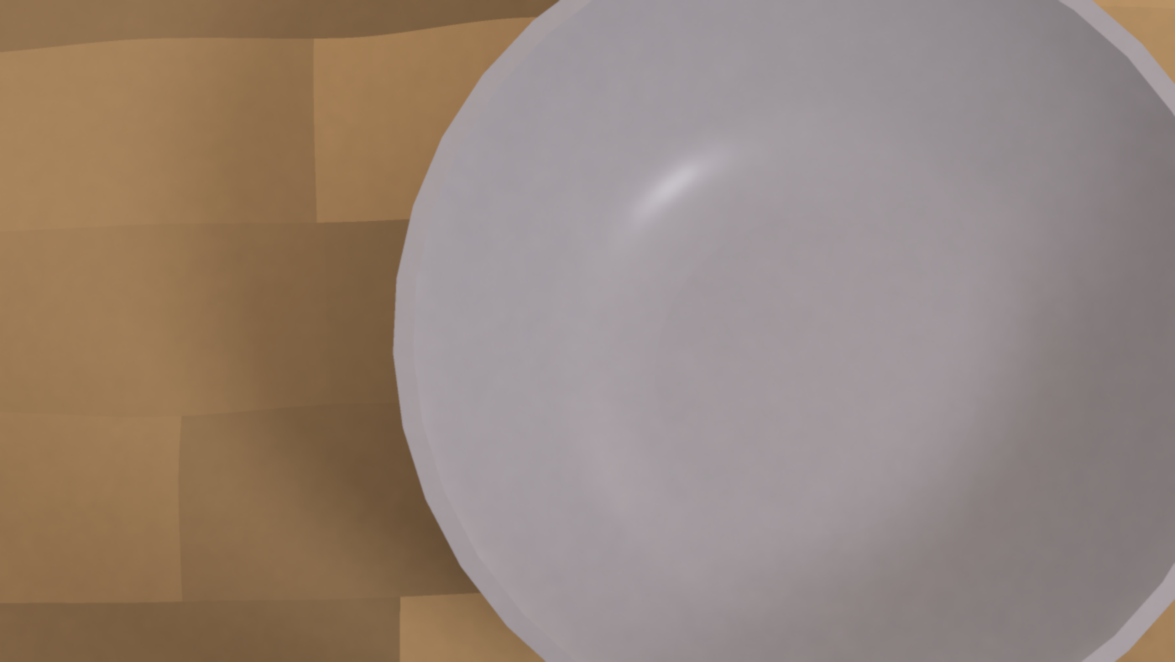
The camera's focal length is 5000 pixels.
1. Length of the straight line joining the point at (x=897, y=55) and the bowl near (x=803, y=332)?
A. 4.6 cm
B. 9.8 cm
A
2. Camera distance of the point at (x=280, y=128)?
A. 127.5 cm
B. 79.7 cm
B
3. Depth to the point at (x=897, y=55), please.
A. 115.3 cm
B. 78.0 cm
B
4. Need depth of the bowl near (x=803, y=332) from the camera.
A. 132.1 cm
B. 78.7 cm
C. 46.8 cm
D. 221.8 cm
B
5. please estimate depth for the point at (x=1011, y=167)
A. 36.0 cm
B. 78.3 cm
B
